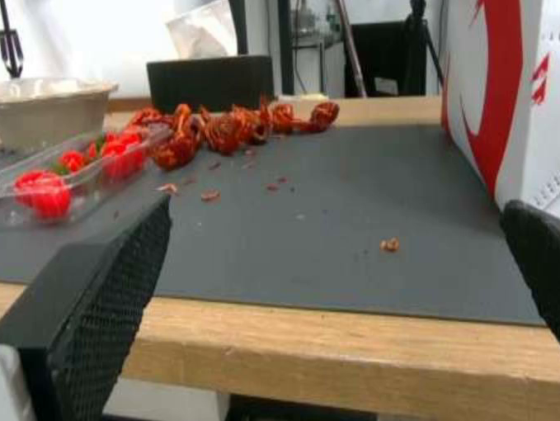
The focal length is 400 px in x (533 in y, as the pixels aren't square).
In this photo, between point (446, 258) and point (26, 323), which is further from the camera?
point (446, 258)

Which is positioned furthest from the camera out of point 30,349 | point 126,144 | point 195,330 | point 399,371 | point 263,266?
point 126,144

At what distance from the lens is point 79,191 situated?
14.52 inches

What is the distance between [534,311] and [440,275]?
5.0 centimetres

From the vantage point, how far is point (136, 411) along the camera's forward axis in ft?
4.145

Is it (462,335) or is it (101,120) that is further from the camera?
(101,120)

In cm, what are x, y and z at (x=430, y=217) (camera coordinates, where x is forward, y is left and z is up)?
(29.9, -11.5, -0.4)

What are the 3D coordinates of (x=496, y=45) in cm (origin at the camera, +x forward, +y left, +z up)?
(28.3, -16.1, 9.2)

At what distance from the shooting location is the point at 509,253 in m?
0.244

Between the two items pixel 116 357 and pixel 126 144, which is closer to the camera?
pixel 116 357

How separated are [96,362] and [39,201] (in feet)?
1.033

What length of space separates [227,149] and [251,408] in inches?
35.57

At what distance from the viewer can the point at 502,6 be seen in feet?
0.886

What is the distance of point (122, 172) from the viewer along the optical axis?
0.424m

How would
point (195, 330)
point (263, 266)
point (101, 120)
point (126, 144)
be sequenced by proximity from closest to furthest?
point (195, 330), point (263, 266), point (126, 144), point (101, 120)

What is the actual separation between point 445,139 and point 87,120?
0.492m

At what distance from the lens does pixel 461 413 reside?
174 mm

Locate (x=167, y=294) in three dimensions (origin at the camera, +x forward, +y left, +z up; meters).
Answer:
(0.246, 0.068, -0.038)

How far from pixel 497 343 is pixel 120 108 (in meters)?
0.885

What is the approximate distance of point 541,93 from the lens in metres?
0.232

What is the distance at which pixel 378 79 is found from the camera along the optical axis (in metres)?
2.637

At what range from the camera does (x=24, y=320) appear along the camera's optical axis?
0.078 meters

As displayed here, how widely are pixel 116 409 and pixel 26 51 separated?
2.677ft
